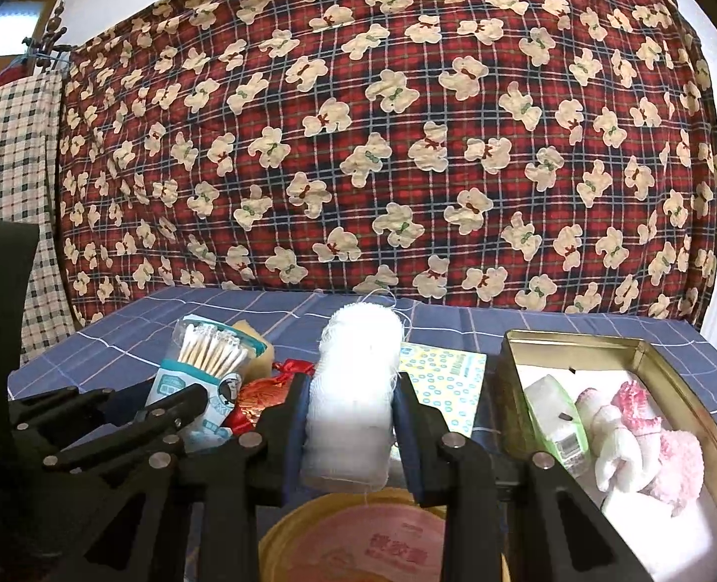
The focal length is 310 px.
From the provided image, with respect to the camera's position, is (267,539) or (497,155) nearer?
(267,539)

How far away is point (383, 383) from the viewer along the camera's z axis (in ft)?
0.362

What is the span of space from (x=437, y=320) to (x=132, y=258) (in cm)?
72.3

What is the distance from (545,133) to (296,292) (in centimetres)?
49.6

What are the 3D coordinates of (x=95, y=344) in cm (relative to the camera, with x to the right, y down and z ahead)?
(-39.8, 7.7, 33.1)

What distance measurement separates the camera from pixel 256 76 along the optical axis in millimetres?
404

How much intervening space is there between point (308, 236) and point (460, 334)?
10.89 inches

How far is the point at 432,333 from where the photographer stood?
390 millimetres

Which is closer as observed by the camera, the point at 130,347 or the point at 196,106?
the point at 130,347

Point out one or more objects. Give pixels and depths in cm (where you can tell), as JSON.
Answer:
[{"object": "white gauze roll", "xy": [360, 348], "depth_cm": 12.0}, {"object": "green-white packet", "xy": [554, 418], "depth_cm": 14.0}, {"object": "open gold tin", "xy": [569, 340], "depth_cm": 26.6}, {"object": "round gold lid", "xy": [370, 547], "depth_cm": 9.2}, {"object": "pink-and-white plush", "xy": [644, 437]}]

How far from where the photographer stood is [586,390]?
0.183 metres

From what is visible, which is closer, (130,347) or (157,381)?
(157,381)

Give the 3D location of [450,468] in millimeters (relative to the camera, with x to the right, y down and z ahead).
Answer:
(24, 46, 68)

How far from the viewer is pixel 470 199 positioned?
0.420 m

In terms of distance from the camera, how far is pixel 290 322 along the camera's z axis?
0.421m

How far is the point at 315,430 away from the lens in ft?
0.316

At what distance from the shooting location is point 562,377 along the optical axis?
26.2cm

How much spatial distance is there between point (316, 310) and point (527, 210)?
364 mm
